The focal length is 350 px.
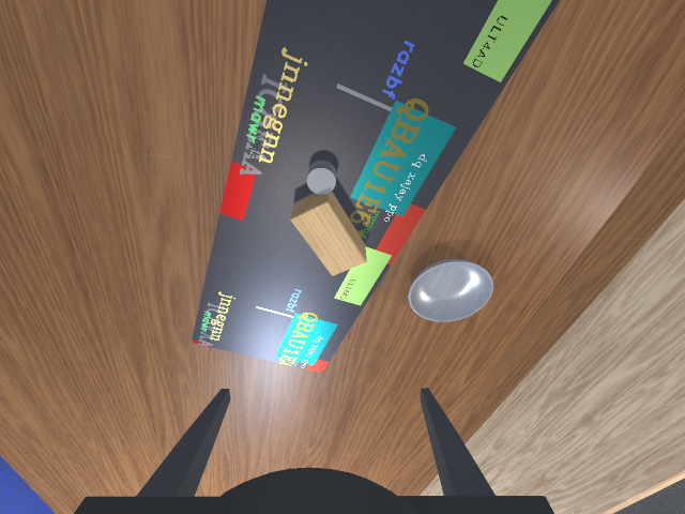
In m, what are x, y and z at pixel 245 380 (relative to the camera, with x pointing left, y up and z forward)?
(0.181, -0.231, 0.652)

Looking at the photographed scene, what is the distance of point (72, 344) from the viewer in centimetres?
58.5

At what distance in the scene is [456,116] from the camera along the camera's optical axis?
356 mm

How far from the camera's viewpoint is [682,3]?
11.85 inches

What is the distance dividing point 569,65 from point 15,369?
94.3cm

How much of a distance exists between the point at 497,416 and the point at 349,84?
86.6 cm

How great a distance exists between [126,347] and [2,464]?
0.650 metres

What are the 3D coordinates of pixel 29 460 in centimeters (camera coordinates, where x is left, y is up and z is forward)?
(77.9, -50.8, 86.8)

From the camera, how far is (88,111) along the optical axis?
35.5 centimetres

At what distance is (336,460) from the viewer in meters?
0.870

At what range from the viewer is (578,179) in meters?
0.402

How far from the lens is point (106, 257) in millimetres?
471

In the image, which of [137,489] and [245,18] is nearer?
[245,18]

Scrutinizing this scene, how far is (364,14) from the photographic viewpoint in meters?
0.303

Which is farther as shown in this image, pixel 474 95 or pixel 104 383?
pixel 104 383

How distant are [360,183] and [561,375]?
59.6cm

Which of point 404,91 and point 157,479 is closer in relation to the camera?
point 157,479
